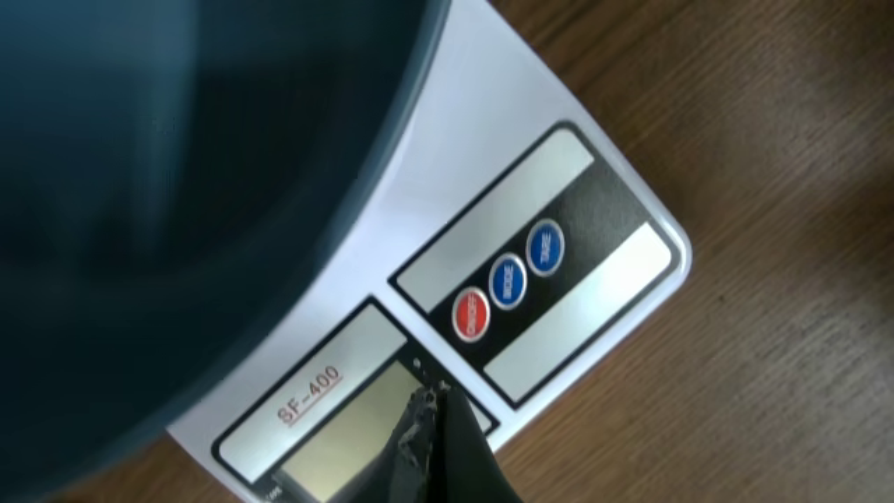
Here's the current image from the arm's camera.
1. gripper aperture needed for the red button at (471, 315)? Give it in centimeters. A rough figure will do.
I'd estimate 1 centimeter.
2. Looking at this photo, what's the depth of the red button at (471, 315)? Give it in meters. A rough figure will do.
0.13 meters, roughly.
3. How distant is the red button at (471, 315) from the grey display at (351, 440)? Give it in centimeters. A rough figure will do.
approx 5 centimeters
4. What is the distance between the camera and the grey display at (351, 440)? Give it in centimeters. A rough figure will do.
I'd estimate 14 centimeters.
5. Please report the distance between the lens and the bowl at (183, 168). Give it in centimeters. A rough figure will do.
Approximately 11 centimeters.
